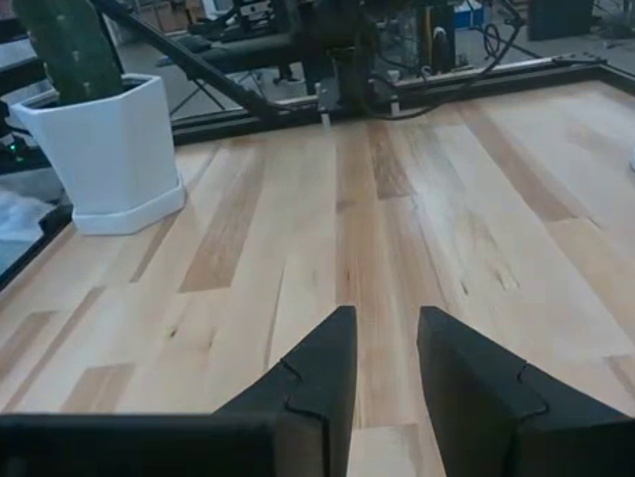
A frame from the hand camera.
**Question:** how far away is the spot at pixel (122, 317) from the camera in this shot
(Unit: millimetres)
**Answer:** 372 mm.

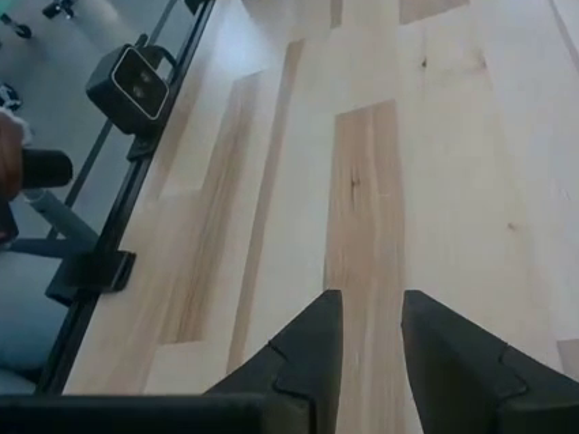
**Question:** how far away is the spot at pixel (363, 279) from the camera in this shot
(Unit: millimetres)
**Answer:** 195 mm.

